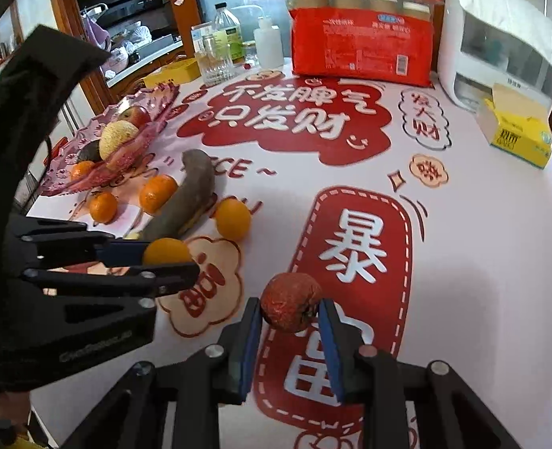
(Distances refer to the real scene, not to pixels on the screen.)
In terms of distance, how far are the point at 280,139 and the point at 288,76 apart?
0.849ft

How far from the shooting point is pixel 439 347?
130mm

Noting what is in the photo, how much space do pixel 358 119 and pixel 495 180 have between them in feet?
0.68

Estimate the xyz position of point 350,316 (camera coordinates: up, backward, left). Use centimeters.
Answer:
(-6.5, -15.8, -5.3)

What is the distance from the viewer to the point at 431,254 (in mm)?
176

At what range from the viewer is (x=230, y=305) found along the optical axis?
6.95 inches

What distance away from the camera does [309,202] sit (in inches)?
8.89

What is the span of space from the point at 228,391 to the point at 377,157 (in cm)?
26.7

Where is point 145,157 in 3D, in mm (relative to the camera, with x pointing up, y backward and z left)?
(107, -331, 204)

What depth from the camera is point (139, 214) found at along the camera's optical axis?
254 mm

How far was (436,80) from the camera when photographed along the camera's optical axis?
0.42 metres

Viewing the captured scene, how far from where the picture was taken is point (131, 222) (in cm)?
24.8

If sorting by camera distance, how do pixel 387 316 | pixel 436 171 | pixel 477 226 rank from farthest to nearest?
pixel 436 171 → pixel 477 226 → pixel 387 316

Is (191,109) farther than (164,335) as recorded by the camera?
Yes

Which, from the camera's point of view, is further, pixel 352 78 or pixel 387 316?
pixel 352 78

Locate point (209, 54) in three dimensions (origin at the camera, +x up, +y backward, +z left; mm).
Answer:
(394, -450, 157)

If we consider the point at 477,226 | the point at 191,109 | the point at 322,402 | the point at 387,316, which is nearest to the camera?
the point at 322,402

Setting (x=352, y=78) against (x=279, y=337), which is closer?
(x=279, y=337)

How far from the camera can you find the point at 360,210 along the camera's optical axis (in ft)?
0.70

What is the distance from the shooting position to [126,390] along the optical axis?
5.3 centimetres

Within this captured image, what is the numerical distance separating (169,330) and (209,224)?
0.10m

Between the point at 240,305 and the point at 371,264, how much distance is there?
0.11m

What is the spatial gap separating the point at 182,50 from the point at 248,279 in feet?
6.41
